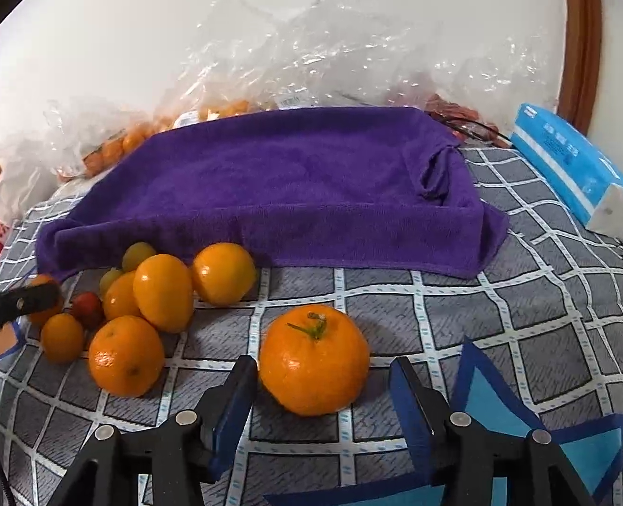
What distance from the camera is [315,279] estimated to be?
0.159 meters

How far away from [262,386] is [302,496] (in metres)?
0.051

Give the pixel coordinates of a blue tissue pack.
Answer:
(572, 175)

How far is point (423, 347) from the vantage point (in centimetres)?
12.1

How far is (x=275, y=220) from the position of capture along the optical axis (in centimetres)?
15.2

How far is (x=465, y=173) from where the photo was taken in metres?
0.170

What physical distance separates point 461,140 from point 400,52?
4.73 inches

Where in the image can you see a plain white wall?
[130, 39]

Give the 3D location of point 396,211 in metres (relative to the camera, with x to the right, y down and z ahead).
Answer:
(0.043, -0.022, 0.142)

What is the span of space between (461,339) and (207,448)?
11.6 cm

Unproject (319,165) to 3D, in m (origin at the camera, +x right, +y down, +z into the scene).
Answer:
(0.006, -0.078, 0.252)

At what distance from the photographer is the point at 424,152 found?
0.220 m

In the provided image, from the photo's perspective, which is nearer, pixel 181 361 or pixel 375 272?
pixel 181 361

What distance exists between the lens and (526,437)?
0.054 metres

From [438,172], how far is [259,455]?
19.8 centimetres

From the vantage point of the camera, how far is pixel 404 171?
23.3 centimetres

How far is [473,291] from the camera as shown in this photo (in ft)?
0.457

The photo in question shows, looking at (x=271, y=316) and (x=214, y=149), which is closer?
(x=271, y=316)

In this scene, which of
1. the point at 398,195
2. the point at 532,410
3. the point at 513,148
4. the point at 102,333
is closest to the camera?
the point at 532,410

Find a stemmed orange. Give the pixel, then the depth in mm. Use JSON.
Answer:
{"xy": [313, 359], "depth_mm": 94}

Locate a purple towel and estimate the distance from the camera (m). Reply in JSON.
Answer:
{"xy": [299, 180], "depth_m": 0.235}
